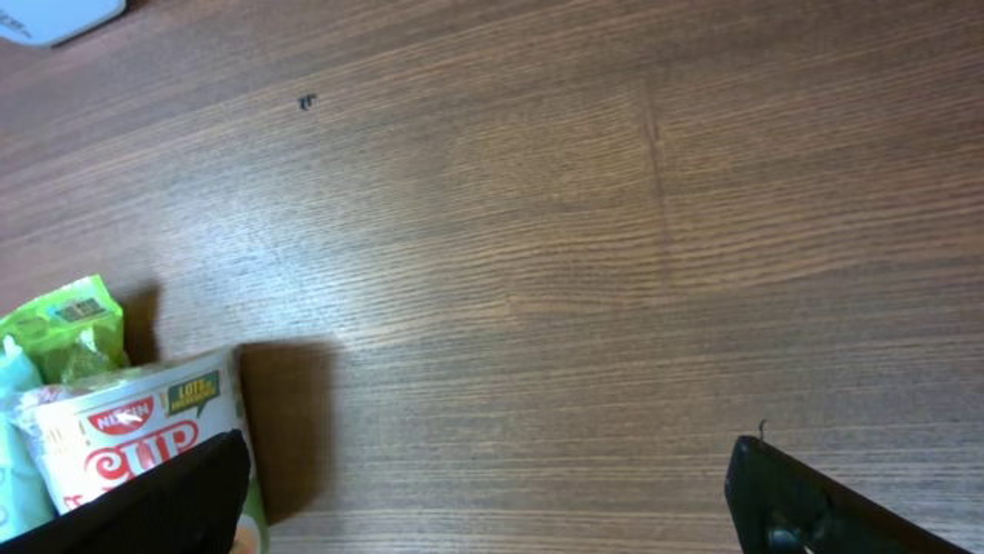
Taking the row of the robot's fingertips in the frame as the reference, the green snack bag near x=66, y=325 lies above it.
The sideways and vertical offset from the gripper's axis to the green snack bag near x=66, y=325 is 9.5 inches to the left and 2.8 inches down.
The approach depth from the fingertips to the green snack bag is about 6.8 inches.
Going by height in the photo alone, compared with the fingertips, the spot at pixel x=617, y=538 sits lower.
